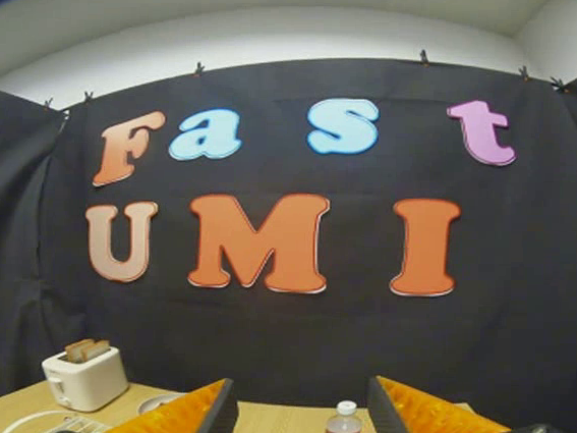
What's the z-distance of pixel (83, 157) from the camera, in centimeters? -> approx. 94.6 centimeters
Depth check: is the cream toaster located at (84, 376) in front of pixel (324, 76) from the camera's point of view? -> yes
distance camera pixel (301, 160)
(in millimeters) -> approx. 787 millimeters
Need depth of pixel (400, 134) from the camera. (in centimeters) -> approx. 75.4 centimeters
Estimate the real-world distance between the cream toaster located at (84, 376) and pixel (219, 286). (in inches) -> approx. 16.3 inches
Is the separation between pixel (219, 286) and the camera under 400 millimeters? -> no
